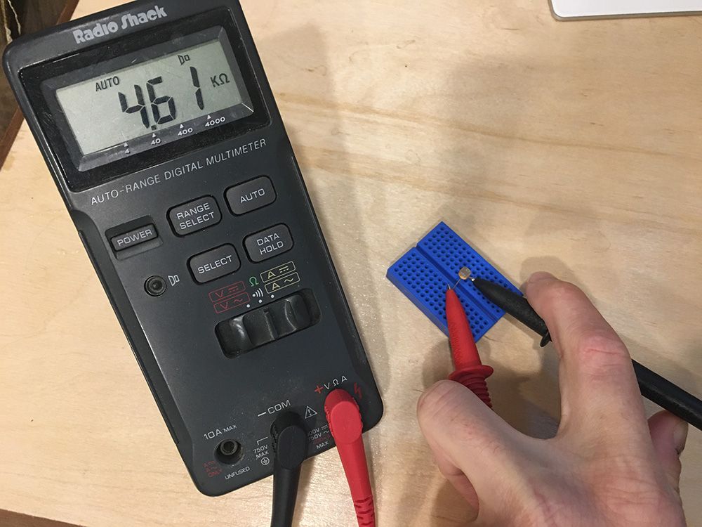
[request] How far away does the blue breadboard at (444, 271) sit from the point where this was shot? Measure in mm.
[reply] 368 mm
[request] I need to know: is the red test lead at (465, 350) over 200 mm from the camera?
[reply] yes
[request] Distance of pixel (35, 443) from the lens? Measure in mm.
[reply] 355 mm
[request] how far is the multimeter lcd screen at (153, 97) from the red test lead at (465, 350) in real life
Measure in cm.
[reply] 15.2 cm
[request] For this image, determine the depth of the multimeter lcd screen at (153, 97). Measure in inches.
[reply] 13.1 in
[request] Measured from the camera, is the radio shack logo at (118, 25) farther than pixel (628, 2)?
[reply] no
